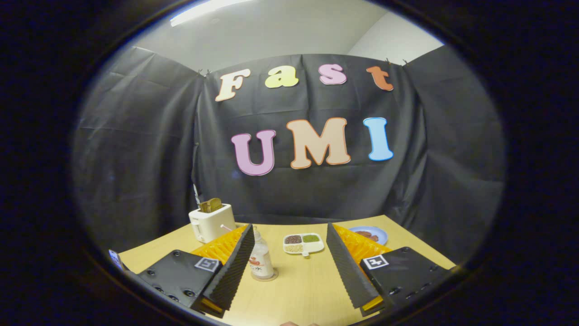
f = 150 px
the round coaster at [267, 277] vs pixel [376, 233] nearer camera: the round coaster at [267, 277]
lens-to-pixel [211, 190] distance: 959 millimetres
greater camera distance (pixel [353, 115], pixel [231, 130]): pixel [231, 130]
